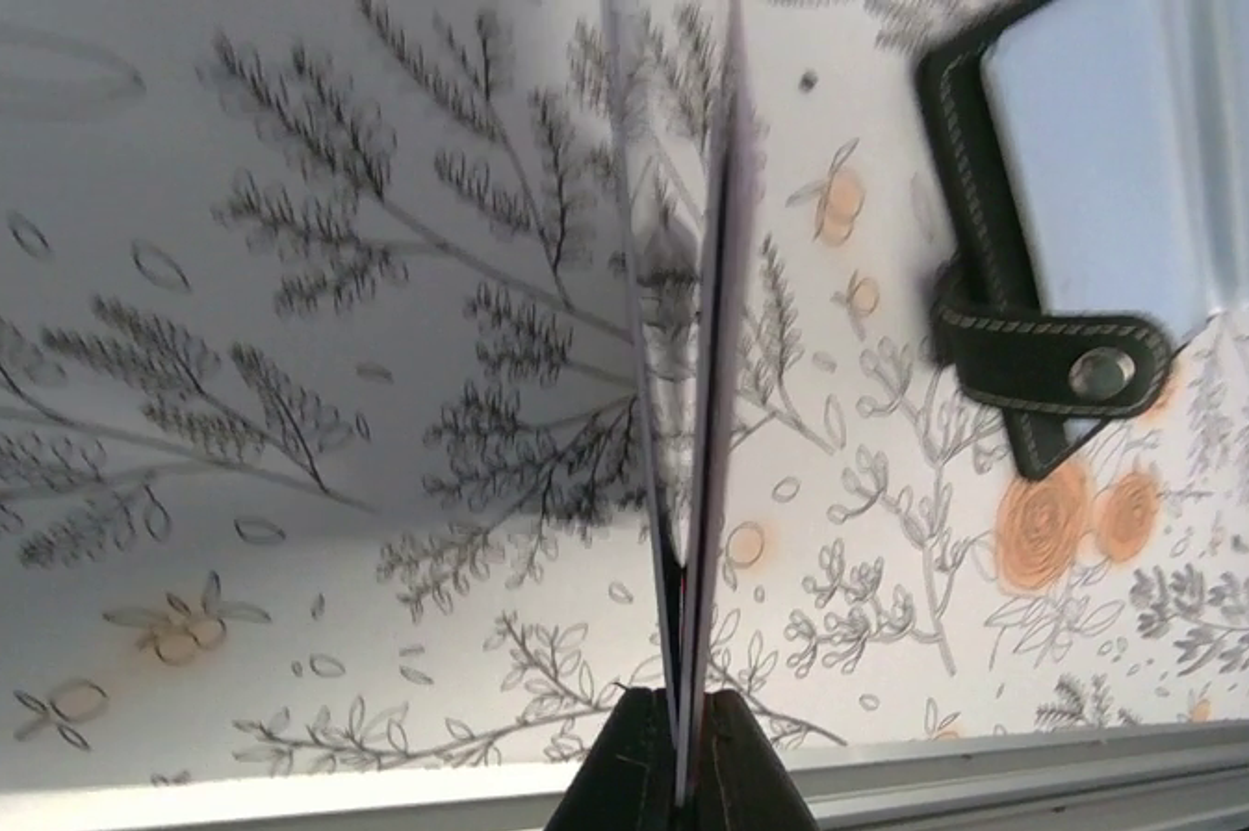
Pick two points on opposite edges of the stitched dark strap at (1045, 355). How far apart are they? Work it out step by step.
Real span ≈ 4.4 cm
Endpoints: (934, 321), (1161, 391)
Span in the image = √((1161 − 934)² + (391 − 321)²) = 238 px
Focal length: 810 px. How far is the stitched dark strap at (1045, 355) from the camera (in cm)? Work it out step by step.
Depth = focal length × real span / span in the image = 810 × 4.4 / 238 = 15.0 cm
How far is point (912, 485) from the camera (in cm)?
18.0
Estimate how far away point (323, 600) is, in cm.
11.9
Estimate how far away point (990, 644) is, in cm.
20.6
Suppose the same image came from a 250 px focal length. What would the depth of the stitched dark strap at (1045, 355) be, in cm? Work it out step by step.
Depth = focal length × real span / span in the image = 250 × 4.4 / 238 = 4.6 cm
